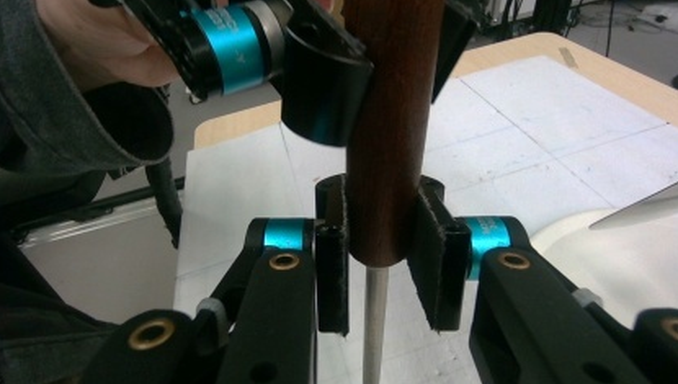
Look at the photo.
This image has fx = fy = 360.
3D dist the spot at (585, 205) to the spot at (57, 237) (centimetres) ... 164.0
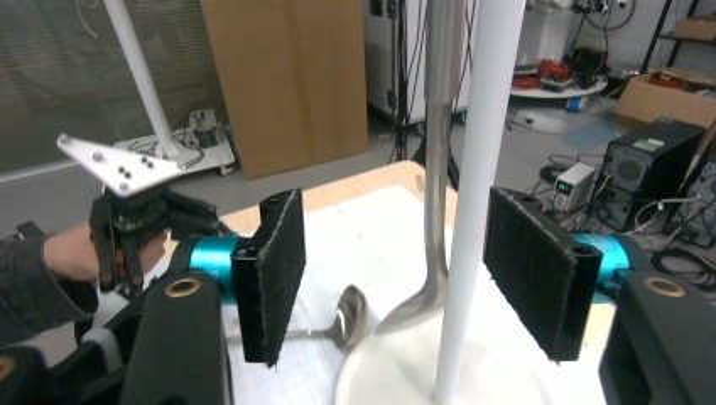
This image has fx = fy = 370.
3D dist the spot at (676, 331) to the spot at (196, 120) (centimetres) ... 248.0
